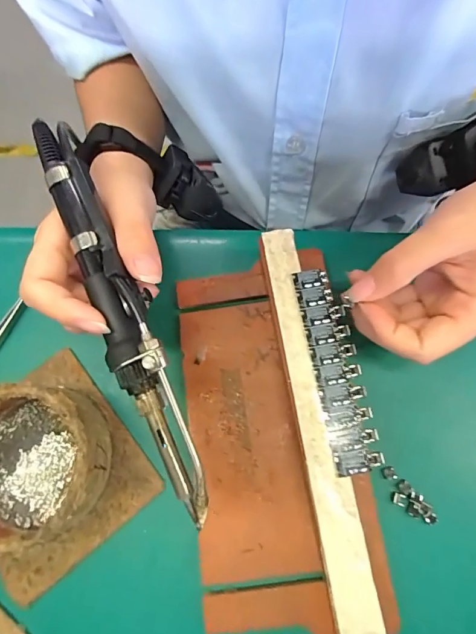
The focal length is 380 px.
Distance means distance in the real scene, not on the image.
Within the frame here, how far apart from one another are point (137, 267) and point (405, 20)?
0.179 meters

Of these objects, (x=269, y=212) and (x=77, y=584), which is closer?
(x=77, y=584)

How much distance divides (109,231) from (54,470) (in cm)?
13.9

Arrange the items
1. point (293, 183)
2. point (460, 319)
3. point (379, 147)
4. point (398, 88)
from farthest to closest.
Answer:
point (293, 183) → point (379, 147) → point (398, 88) → point (460, 319)

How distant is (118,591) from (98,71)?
0.364m

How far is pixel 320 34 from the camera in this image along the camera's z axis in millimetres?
205

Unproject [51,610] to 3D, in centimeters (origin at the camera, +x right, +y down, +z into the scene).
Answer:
(-10.5, 16.5, 21.5)

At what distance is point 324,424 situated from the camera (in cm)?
19.6

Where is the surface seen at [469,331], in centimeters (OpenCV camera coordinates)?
(11.1, 0.7, 18.4)

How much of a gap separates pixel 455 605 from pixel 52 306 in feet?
0.859

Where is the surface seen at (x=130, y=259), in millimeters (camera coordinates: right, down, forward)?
(-52, -27, 184)

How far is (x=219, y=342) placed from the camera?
0.803ft

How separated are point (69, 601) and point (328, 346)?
0.206 meters

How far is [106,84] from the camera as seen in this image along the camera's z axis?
0.301 meters

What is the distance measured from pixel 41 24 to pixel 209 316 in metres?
0.269

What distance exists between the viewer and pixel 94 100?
11.96 inches

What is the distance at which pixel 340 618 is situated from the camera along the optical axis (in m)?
0.175

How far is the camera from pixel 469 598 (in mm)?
209

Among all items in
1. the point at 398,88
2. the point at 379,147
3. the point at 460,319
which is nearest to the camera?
the point at 460,319

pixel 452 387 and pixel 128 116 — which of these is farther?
pixel 128 116

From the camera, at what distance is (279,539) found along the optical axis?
0.212 meters

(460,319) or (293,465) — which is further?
(293,465)

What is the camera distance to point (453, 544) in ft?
0.704
